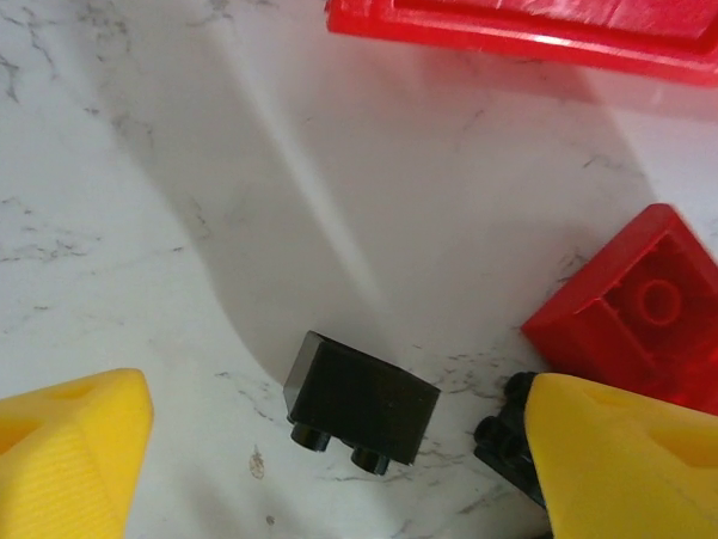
The three-part move needed to put the fingertips on the small black brick at pixel (362, 396) is five millimetres right, ten millimetres down and ten millimetres forward.
